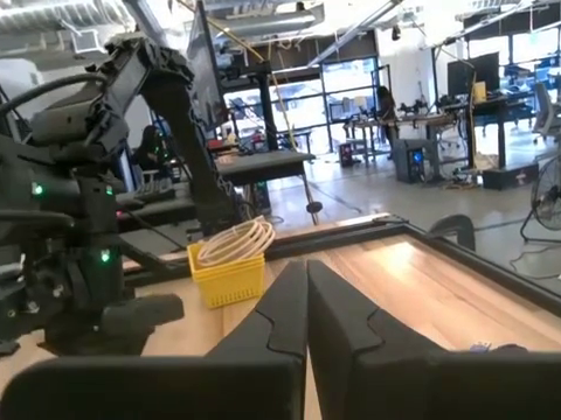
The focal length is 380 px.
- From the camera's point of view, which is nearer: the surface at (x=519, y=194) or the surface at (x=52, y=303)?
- The surface at (x=52, y=303).
